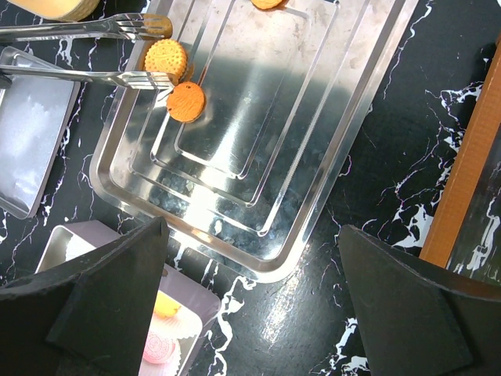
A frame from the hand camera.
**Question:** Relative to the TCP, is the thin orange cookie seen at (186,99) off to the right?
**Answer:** No

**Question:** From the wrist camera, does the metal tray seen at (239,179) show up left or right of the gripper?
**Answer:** left

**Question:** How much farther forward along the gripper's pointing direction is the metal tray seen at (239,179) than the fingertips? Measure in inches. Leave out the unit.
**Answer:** 5.3

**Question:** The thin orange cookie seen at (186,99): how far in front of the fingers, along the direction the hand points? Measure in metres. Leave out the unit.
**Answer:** 0.203

